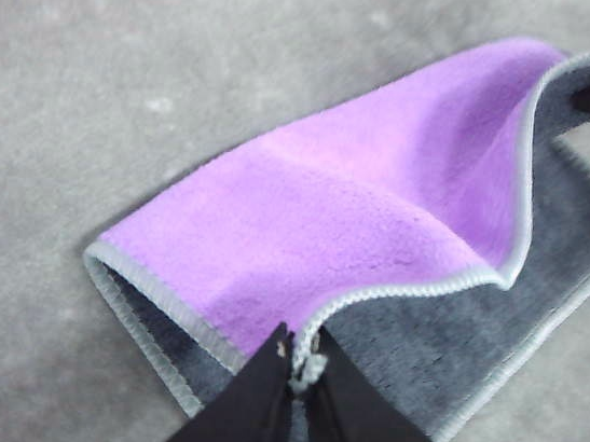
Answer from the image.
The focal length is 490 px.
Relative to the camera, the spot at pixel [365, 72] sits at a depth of 24.5 centimetres.
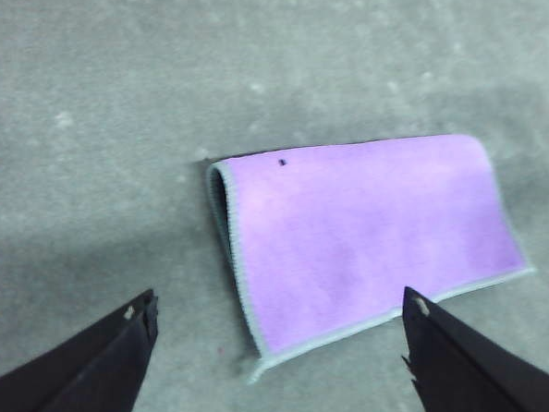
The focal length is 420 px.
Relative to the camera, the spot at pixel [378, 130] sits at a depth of 33.6 centimetres.
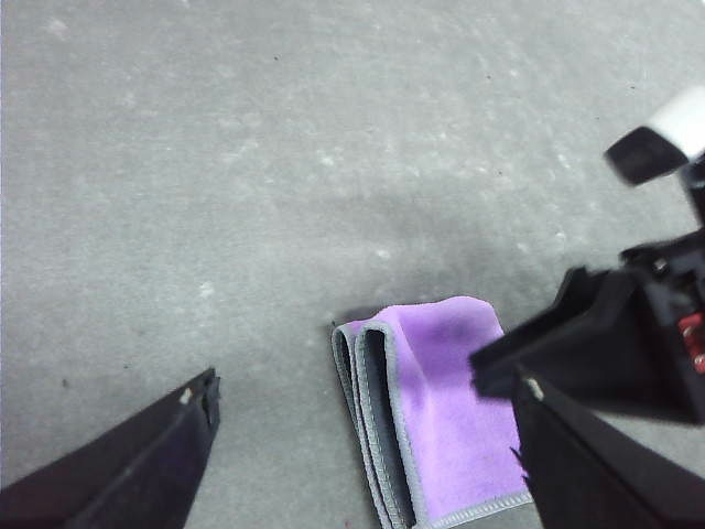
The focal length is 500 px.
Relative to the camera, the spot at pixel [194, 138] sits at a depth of 35.5 centimetres.
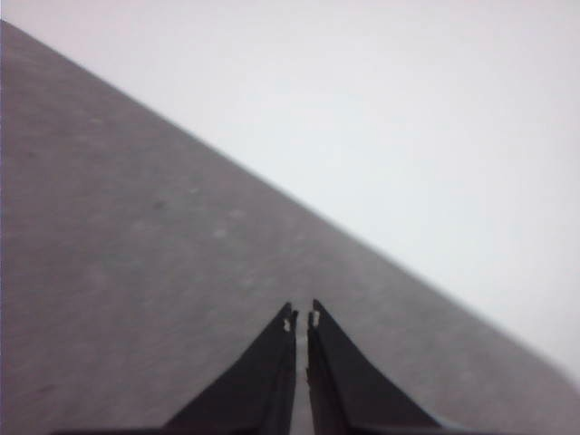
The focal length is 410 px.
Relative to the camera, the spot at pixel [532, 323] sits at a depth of 94.1 centimetres.
